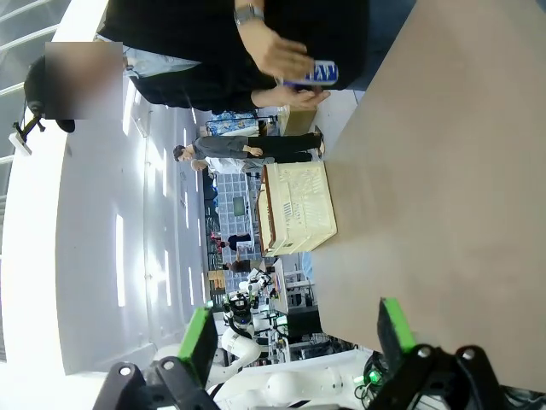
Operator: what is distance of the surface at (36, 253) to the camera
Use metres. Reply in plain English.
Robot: The surface at (36, 253) is at a depth of 2.474 m.
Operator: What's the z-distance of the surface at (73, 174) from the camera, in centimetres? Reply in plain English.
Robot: Measured from the camera, the surface at (73, 174) is 307.8 cm away.
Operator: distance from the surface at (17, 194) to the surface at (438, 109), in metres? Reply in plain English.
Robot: The surface at (17, 194) and the surface at (438, 109) are 3.581 m apart.
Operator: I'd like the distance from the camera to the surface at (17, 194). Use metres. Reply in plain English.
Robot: Measured from the camera, the surface at (17, 194) is 2.527 m away.
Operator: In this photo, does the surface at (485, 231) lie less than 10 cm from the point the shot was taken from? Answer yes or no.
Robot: no
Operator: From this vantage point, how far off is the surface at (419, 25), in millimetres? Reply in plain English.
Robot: The camera is separated from the surface at (419, 25) by 406 mm.
